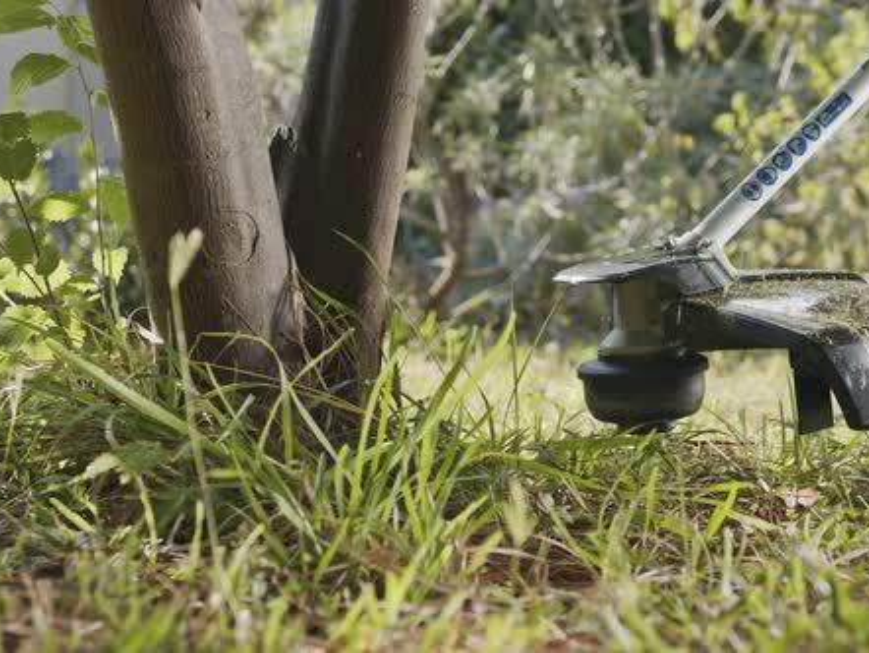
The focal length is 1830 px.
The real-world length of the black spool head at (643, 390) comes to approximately 0.11 m.
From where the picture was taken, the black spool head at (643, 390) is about 1.63 m away.
